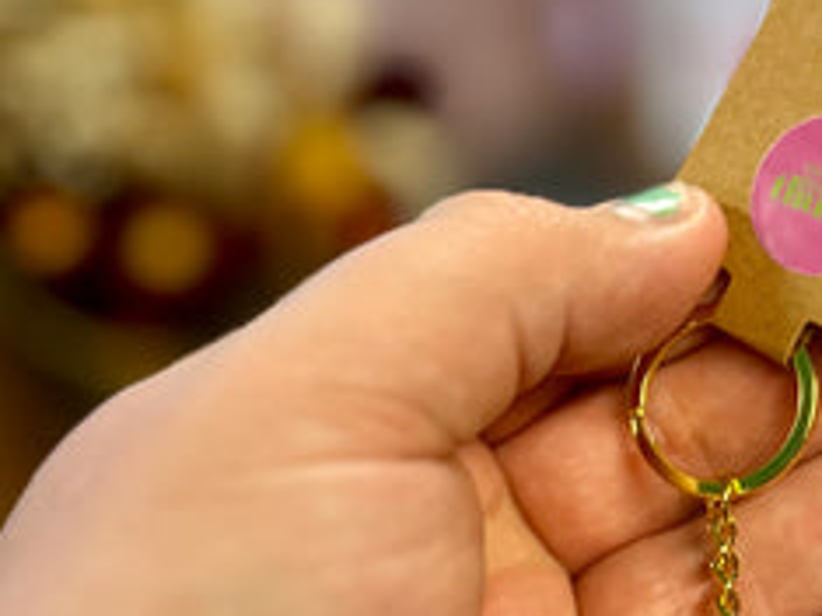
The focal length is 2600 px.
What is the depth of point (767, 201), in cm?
33.5
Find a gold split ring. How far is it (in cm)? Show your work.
Location: (743, 474)
Opposite edges: (627, 414), (809, 432)
Span in pixels = √((809 - 627)² + (432 - 414)²) = 183 px
True span ≈ 2.4 cm
Distance = focal length × true span / span in pixels = 2600 × 2.4 / 183 = 34.1 cm
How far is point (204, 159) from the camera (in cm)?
49.8
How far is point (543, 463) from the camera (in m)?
0.35
